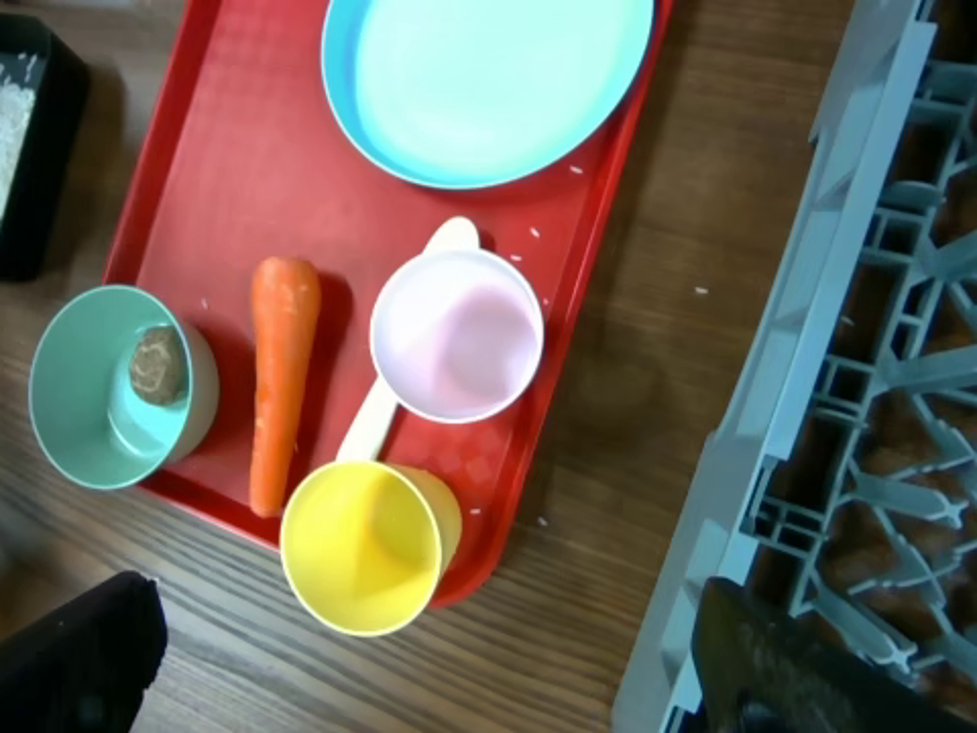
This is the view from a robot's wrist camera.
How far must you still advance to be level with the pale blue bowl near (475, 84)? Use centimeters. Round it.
34 centimeters in the pointing direction.
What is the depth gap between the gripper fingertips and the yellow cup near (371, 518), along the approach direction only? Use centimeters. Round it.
I'd say 22 centimeters.
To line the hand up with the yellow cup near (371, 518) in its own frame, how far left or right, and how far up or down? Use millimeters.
Shift 28 millimeters to the left and 150 millimeters down.
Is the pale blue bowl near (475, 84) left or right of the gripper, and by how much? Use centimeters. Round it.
It comes to 3 centimeters to the right.
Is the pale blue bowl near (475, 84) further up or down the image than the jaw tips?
In the image, the pale blue bowl near (475, 84) appears further up.
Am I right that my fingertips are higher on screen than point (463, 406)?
No.
